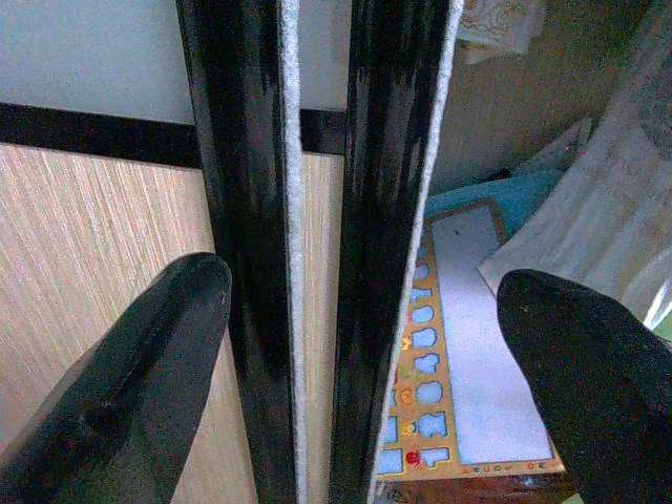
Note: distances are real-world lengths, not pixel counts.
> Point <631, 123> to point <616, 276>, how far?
Between point <631, 123> and point <616, 276>, the distance is 17.5 cm.
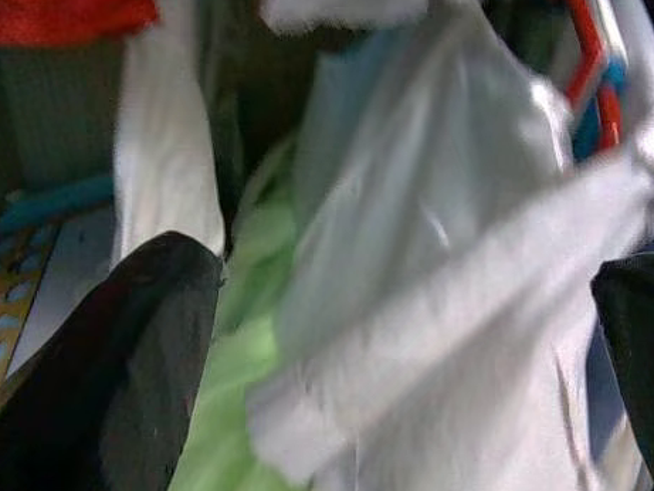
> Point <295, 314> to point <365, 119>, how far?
Between point <295, 314> and point <365, 119>, the distance is 13.7 cm.
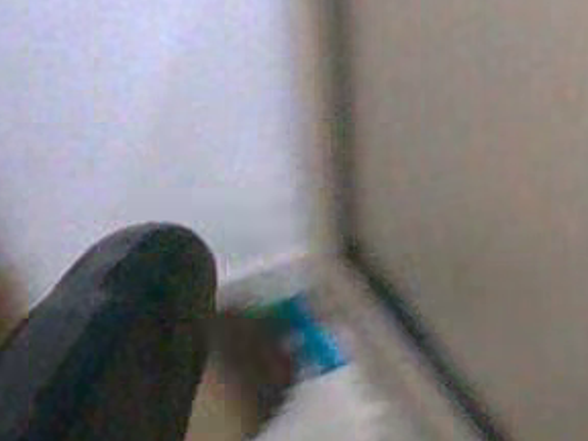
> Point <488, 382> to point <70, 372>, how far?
Between point <488, 382> and point <70, 372>, the distance is 81.6 cm.
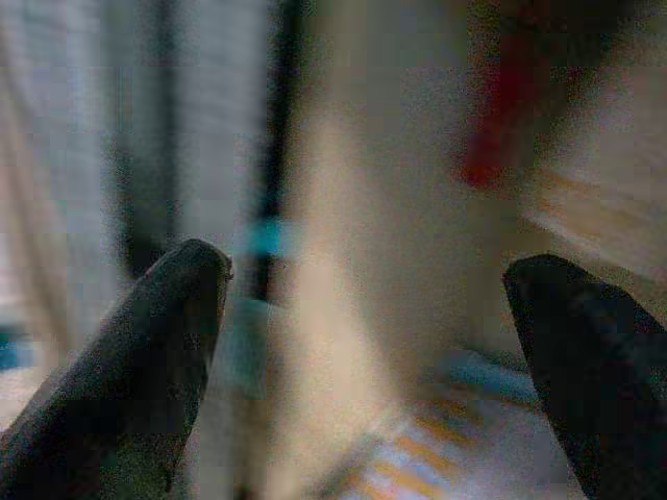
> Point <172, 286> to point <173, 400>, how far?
Between point <172, 286> and point <173, 400>, the distance is 1.9 cm.
